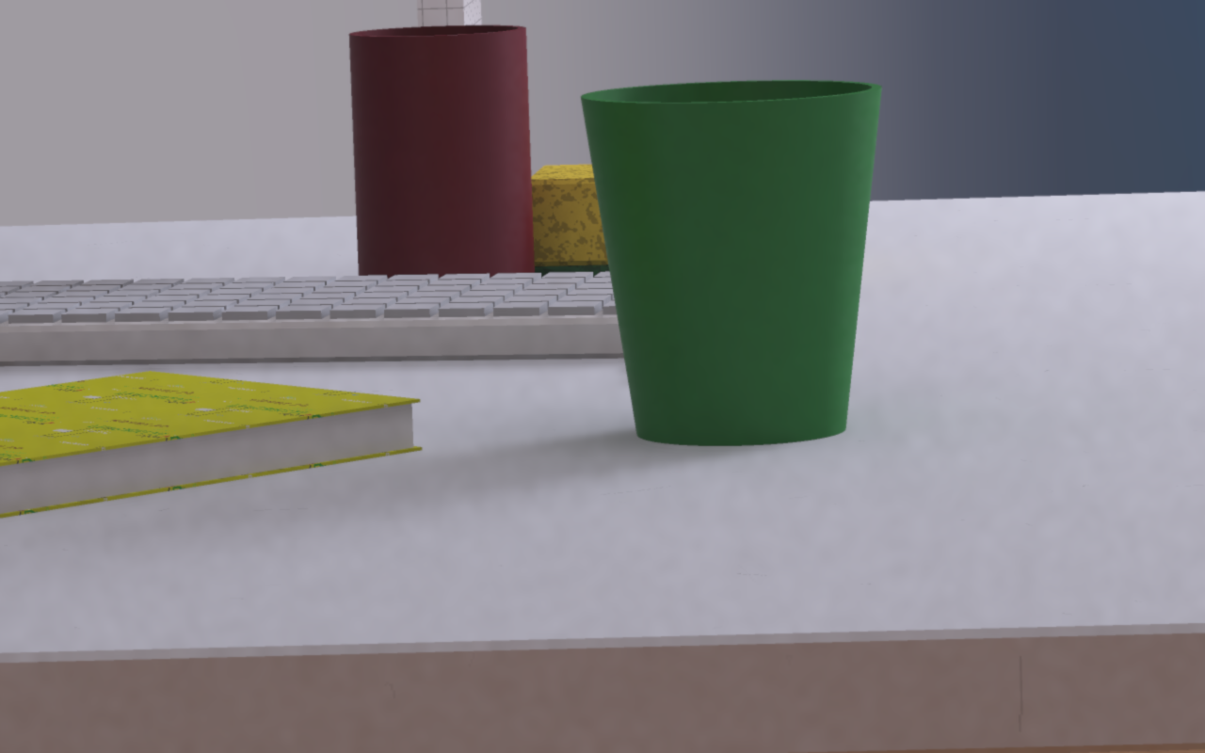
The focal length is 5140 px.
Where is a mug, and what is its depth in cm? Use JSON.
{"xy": [441, 151], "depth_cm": 192.9}
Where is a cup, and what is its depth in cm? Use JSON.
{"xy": [735, 251], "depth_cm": 150.4}
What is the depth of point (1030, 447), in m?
1.496
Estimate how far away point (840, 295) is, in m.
1.523
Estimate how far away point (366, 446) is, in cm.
151.9
